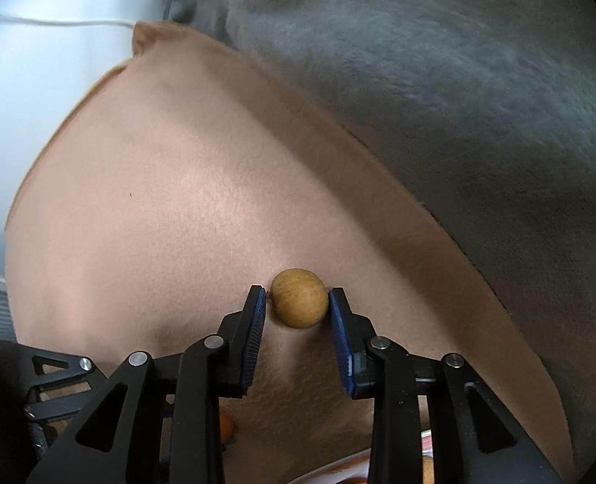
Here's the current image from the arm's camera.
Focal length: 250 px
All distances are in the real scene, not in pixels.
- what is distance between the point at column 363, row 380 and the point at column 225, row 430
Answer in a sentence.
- The actual distance between the point at column 363, row 380 and the point at column 225, row 430 is close to 9.3 centimeters.
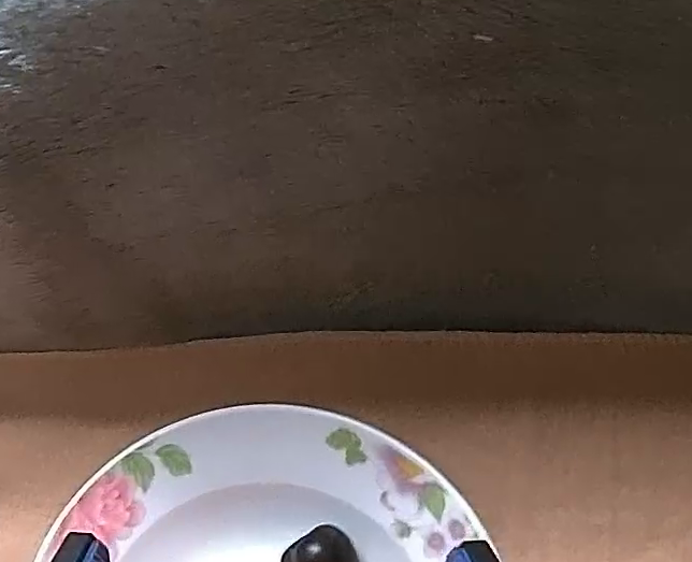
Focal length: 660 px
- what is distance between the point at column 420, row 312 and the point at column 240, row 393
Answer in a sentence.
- The actual distance between the point at column 420, row 312 and the point at column 240, row 393 is close to 7.9 centimeters.
